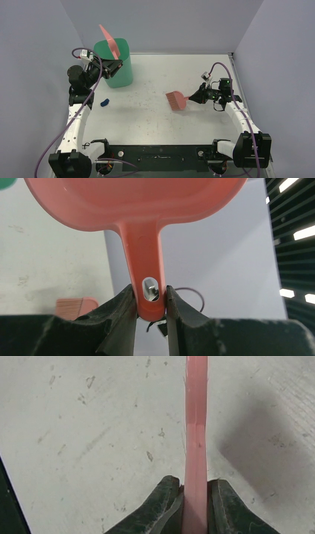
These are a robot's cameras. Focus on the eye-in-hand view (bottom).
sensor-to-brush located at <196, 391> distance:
16.7 centimetres
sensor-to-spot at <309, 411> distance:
28.1 centimetres
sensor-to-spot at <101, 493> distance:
37.1 centimetres
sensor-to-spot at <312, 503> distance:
26.4 centimetres
